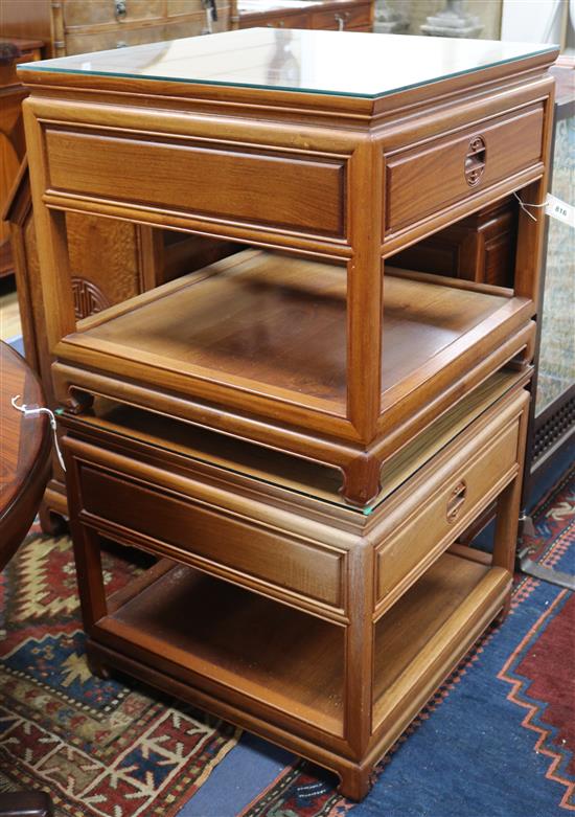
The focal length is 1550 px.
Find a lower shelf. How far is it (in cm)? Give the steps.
Position in the image: (299, 641)
Endpoints: (95, 638), (487, 622)
Size in the image = √((487 − 95)² + (638 − 622)²) = 392 px
Actual size ≈ 67.4 cm
Depth = focal length × actual size / size in the image = 1550 × 67.4 / 392 = 266.5 cm
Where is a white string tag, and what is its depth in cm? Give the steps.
Position in the image: (37, 413)
Endpoints: (19, 394), (65, 470)
Size in the image = √((65 − 19)² + (470 − 394)²) = 89 px
Actual size ≈ 11.9 cm
Depth = focal length × actual size / size in the image = 1550 × 11.9 / 89 = 207.2 cm
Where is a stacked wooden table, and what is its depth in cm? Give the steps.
Position in the image: (294, 364)
Endpoints: (289, 35), (299, 751)
Size in the image = √((299 − 289)² + (751 − 35)²) = 716 px
Actual size ≈ 109.8 cm
Depth = focal length × actual size / size in the image = 1550 × 109.8 / 716 = 237.7 cm
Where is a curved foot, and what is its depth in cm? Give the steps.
Position in the image: (362, 480)
Endpoints: (354, 504), (368, 456)
Size in the image = √((368 − 354)² + (504 − 456)²) = 50 px
Actual size ≈ 7.1 cm
Depth = focal length × actual size / size in the image = 1550 × 7.1 / 50 = 220.1 cm
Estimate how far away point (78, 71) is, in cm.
224.4
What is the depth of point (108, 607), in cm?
275.6
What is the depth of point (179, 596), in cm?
278.8
